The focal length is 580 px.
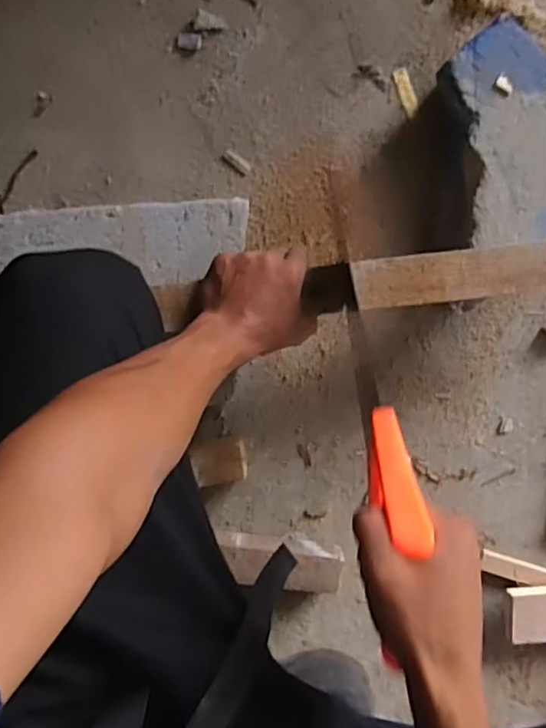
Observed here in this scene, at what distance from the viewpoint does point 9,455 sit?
0.849ft

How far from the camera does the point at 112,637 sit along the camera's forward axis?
38.3 cm

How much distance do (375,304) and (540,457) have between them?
29.9 cm

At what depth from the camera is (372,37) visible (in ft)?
2.075

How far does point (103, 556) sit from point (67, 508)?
30 millimetres

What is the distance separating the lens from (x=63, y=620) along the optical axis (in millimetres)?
236

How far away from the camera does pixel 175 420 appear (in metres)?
0.355

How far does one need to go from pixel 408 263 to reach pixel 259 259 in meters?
0.138

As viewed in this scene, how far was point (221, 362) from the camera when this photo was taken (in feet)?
1.415

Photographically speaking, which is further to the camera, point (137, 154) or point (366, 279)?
point (137, 154)

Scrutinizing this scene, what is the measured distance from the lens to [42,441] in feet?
0.869

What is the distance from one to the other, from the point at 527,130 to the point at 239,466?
442 millimetres

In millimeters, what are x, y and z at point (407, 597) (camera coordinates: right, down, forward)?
(71, 123, 307)

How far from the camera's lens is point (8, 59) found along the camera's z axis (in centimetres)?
61.9

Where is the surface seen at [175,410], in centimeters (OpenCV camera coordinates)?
(-6.0, 2.9, 35.6)

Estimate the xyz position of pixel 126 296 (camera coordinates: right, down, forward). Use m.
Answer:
(-0.111, -0.051, 0.441)

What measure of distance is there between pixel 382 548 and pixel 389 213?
42.2cm

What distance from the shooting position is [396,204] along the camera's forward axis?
25.13 inches

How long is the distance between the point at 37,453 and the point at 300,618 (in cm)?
50.2

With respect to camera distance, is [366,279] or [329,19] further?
[329,19]

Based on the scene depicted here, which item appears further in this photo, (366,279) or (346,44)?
(346,44)
